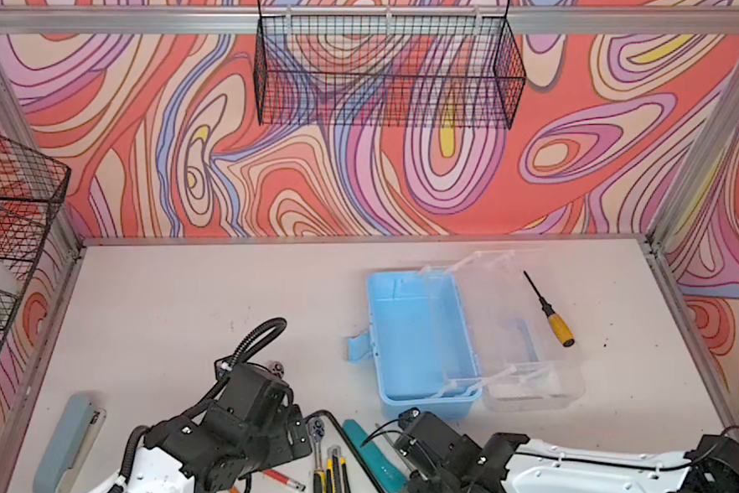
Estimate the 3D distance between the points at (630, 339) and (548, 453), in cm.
58.4
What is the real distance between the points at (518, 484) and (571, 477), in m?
0.057
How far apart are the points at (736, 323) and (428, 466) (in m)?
0.685
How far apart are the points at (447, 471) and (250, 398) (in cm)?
24.2
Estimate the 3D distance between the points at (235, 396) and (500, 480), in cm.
28.6
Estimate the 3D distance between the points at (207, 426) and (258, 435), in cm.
9.3
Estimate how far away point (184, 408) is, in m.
0.650
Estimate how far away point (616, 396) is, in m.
1.010
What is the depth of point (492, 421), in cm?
98.9
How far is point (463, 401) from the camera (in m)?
0.944
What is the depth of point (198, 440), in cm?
59.2
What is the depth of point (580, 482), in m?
0.558
